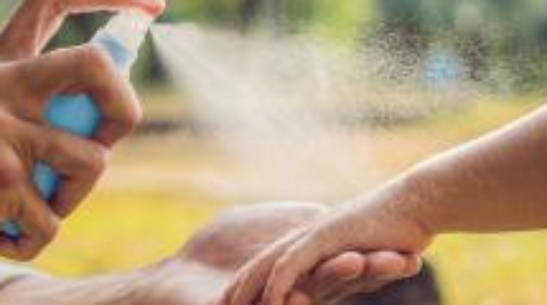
What's the distance from my viewpoint to the blue spray bottle at (82, 105)?

approximately 1.4m

camera to point (357, 224) distance pls

approximately 1.4m

between point (67, 123) and point (296, 31) which is further from camera

point (296, 31)

How far away from the viewer does point (405, 237) sit?

approximately 1.4m

Please give distance of point (296, 31) from the blue spray bottle at (82, 105).

approximately 0.3m

